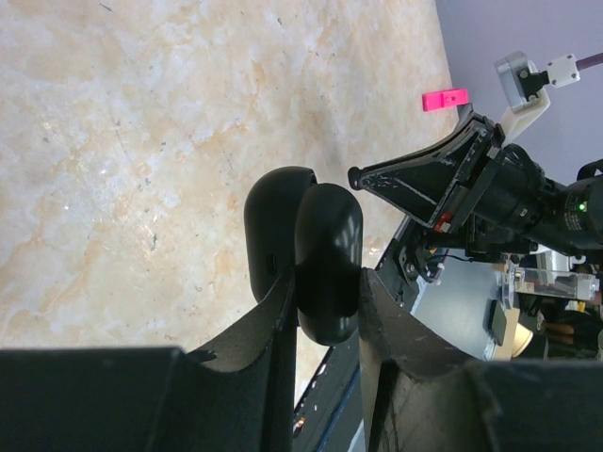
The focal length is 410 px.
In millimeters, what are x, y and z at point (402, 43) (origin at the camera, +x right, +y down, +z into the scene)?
(139, -250, 547)

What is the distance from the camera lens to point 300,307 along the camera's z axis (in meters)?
0.143

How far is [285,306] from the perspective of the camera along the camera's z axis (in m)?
0.109

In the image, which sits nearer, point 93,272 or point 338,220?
point 338,220

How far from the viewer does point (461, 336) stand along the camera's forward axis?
0.778m

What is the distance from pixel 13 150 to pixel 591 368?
0.853 feet

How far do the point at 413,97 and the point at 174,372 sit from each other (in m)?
0.603

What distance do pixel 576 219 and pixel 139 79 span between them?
32.3 cm

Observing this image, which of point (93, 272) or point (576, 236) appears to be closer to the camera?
point (93, 272)

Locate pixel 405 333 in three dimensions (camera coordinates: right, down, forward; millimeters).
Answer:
(23, 24, 88)

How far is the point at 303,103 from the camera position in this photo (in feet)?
1.292

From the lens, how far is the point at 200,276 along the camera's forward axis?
1.023ft

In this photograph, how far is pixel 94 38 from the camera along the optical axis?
24.7 centimetres

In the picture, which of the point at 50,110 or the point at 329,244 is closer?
the point at 329,244

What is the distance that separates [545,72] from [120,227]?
319 millimetres

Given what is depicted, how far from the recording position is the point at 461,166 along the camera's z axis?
1.107 ft

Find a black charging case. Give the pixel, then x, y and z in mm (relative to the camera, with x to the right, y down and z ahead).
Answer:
(303,226), at (1, 0, 131)

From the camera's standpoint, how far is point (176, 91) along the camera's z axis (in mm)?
290
